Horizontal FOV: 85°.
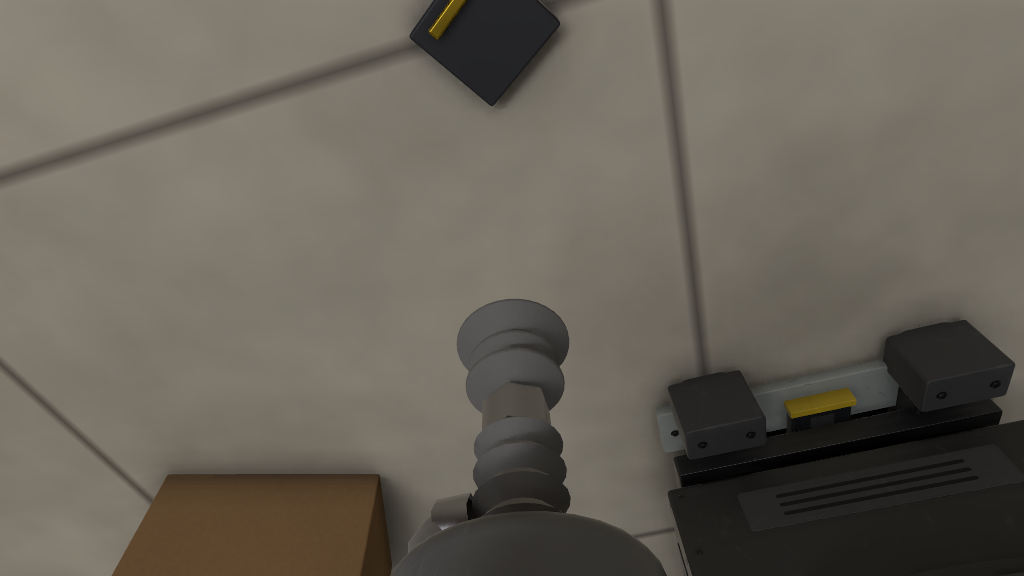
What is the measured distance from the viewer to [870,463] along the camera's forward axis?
1.559ft

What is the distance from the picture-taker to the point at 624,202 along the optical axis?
0.426 m

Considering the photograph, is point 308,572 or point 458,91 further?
point 308,572

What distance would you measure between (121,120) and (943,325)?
0.677 m

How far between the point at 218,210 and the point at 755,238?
0.415m

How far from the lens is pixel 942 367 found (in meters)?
0.468

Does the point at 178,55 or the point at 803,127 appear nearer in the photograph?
the point at 178,55

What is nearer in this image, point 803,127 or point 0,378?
point 803,127

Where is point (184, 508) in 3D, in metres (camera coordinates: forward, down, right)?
(0.554, 0.218, -0.324)

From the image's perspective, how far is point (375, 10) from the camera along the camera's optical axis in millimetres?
345

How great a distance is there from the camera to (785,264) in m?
0.464

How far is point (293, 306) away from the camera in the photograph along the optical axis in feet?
1.540

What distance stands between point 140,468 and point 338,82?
47.0 centimetres

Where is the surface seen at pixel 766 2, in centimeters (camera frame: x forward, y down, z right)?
(35.0, -17.9, 15.9)

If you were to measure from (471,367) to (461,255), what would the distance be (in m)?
0.334

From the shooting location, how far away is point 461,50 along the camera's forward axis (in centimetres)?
34.3

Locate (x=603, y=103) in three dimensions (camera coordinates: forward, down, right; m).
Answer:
(0.382, -0.126, 0.062)

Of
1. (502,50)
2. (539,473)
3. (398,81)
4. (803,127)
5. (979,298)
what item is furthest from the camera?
(979,298)

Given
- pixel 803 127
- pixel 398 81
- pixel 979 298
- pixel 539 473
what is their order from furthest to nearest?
pixel 979 298
pixel 803 127
pixel 398 81
pixel 539 473

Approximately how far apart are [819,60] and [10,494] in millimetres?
855

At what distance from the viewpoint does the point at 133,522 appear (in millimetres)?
631

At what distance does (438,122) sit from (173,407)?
38.2cm

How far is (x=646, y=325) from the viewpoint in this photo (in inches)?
19.50
